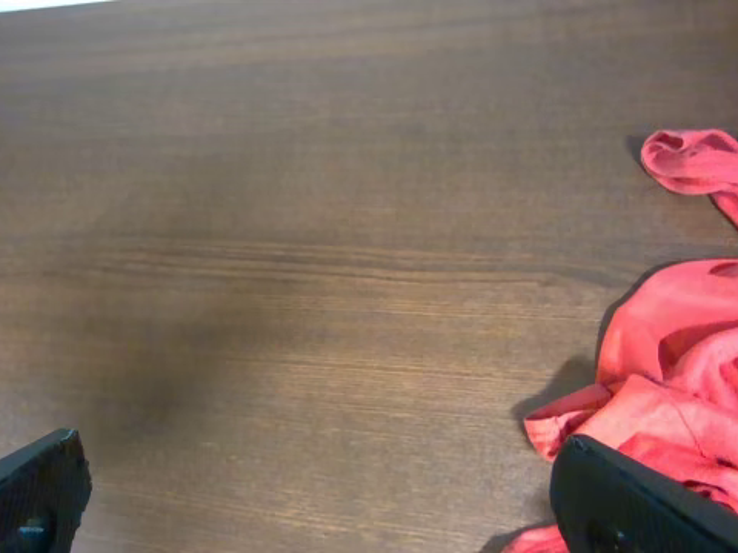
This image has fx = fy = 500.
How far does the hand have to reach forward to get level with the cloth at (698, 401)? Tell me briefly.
Looking down the gripper's axis, the fingertips are behind the cloth at (698, 401) by 15.2 cm.
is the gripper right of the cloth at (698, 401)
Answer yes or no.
no
